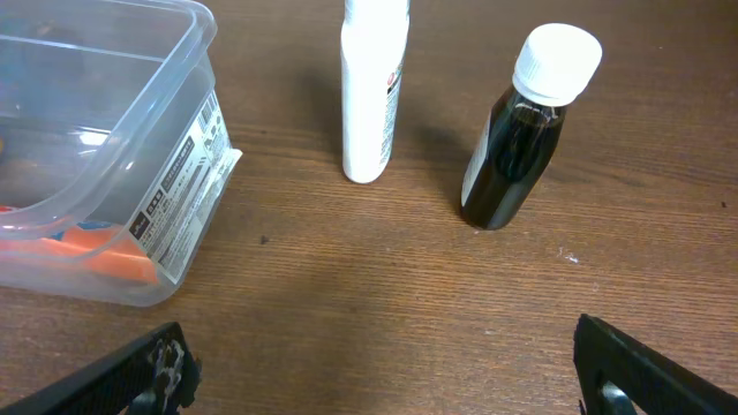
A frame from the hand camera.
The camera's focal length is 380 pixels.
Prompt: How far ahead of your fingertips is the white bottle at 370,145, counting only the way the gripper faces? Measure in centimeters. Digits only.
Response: 14.2

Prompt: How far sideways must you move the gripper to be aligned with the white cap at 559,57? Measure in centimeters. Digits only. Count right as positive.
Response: 7.7

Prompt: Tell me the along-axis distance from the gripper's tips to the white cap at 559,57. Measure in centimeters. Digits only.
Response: 8.9

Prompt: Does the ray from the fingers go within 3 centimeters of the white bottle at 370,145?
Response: Yes

